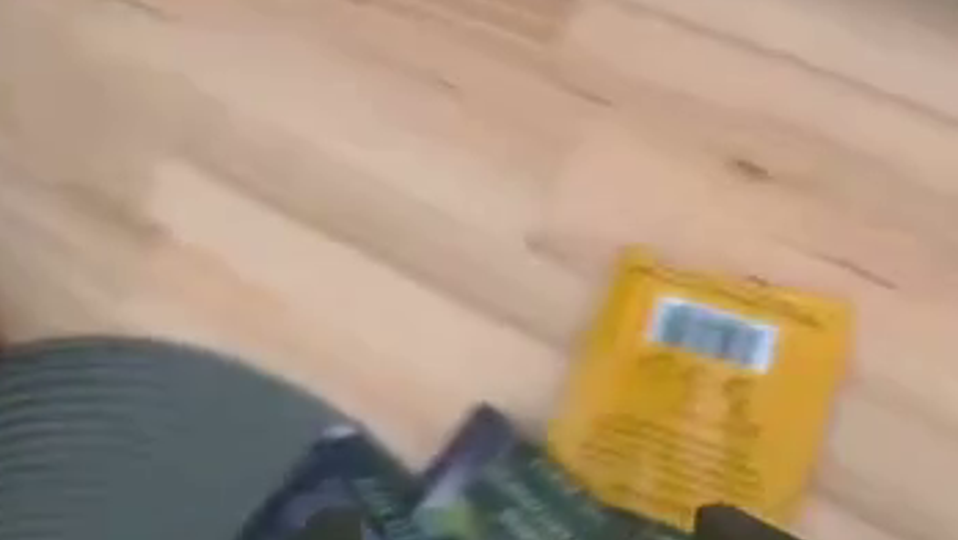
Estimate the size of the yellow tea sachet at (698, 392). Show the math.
True span ≈ 6.4 cm
Opposite edges: (658, 520), (735, 278)
Span in the image = √((735 − 658)² + (520 − 278)²) = 254 px
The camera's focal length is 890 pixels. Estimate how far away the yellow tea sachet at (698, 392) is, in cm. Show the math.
Distance from the camera = focal length × true span / span in the image = 890 × 6.4 / 254 = 22.4 cm
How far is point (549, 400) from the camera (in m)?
0.244
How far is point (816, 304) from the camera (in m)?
0.223
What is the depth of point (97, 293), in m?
0.295
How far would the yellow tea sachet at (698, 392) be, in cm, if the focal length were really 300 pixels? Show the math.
Distance from the camera = focal length × true span / span in the image = 300 × 6.4 / 254 = 7.6 cm
